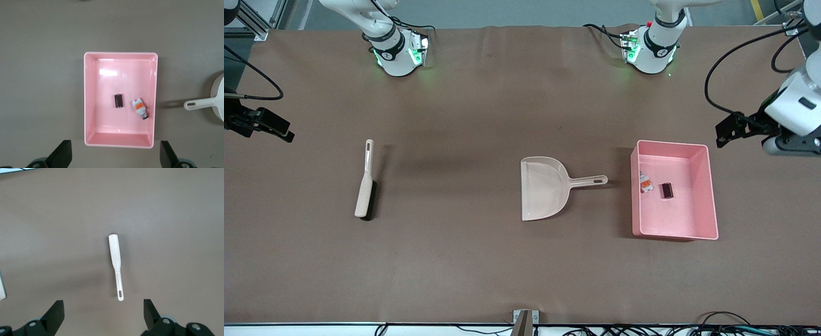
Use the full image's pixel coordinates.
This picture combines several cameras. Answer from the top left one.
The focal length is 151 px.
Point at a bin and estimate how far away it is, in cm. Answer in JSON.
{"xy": [120, 55], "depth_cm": 50.3}
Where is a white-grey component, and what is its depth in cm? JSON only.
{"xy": [140, 108], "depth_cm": 58.1}
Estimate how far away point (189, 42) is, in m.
0.577
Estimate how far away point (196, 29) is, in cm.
57.2
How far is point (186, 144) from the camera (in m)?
0.613
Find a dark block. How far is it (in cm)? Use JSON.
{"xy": [119, 101], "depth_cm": 59.2}
